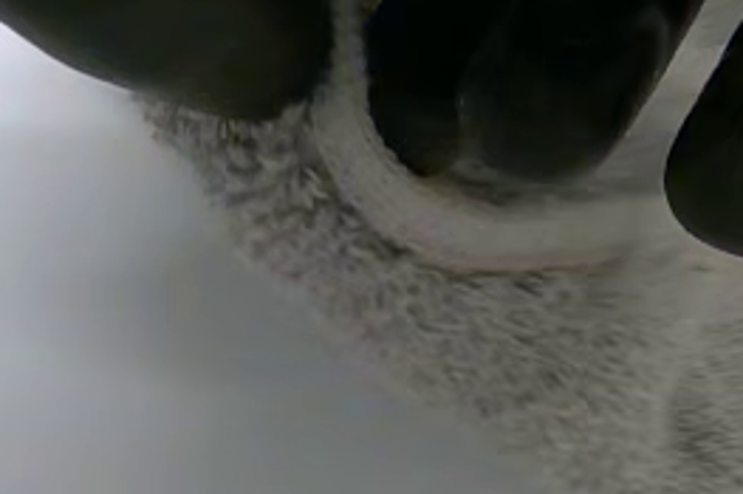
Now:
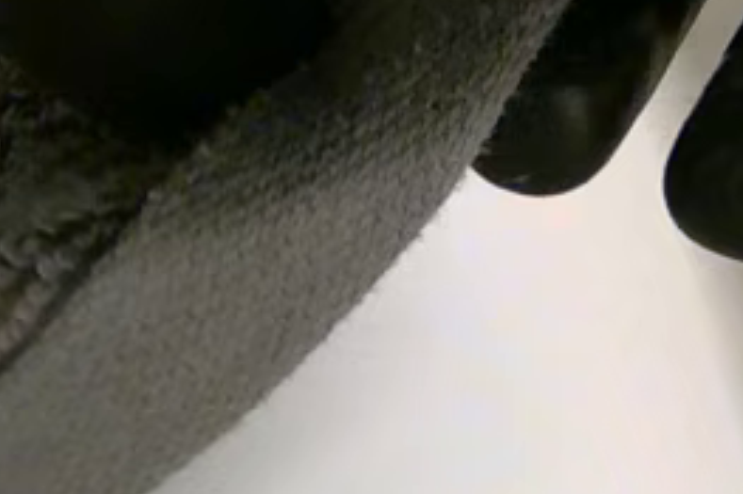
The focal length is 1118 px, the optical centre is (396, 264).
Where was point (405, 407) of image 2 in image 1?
out of view
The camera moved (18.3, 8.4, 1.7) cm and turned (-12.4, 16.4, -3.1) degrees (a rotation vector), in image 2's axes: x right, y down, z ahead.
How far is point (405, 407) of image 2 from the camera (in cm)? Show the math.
In image 1: out of view, so can't triangulate
Depth by eye ≈ 37.0 cm
